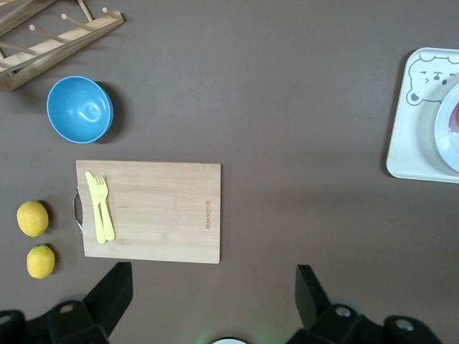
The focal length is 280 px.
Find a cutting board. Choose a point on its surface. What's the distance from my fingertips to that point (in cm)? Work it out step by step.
Where the fingertips would meet: at (214, 280), depth: about 16.4 cm
Cutting board: at (163, 203), depth: about 63.7 cm
Forward = object depth - fingertip depth = 63.7 - 16.4 = 47.3 cm
Right of the fingertips: about -14.7 cm
Down from the fingertips: about 0.4 cm
Straight-line distance = sqrt(forward^2 + right^2 + down^2) = sqrt(47.3^2 + (-14.7)^2 + 0.4^2) = 49.5 cm
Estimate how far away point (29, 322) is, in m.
0.104
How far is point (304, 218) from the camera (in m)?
0.639
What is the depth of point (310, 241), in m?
0.650
